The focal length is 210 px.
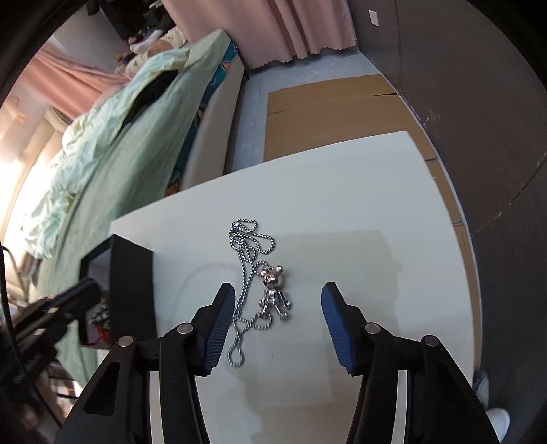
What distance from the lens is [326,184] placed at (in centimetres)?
16.9

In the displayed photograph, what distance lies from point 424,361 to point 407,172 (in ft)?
0.476

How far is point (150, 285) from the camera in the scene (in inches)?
7.74

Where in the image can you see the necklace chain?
(251,273)

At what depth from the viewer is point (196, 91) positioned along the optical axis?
57.3cm

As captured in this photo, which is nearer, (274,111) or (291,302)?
(291,302)

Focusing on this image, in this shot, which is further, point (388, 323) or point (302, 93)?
point (302, 93)

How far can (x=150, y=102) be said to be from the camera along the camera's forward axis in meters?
0.496

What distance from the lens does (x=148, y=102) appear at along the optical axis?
19.49 inches

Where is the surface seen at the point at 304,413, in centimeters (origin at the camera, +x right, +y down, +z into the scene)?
(2.0, 12.8, 11.0)

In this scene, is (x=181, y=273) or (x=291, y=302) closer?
(x=291, y=302)

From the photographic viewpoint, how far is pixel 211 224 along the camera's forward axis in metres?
0.198

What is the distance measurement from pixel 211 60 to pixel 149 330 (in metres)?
1.021

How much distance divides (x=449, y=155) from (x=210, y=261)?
0.757 metres

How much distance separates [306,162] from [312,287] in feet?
0.364

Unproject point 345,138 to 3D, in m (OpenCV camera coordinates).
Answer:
(0.265, -0.370, 0.722)

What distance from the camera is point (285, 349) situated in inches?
5.29

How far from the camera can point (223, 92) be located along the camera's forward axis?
76.5 cm
